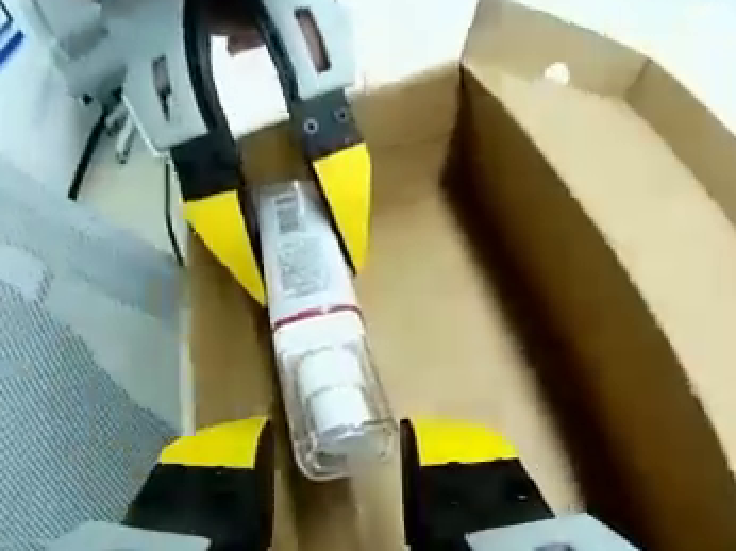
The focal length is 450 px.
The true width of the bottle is 0.027 metres.
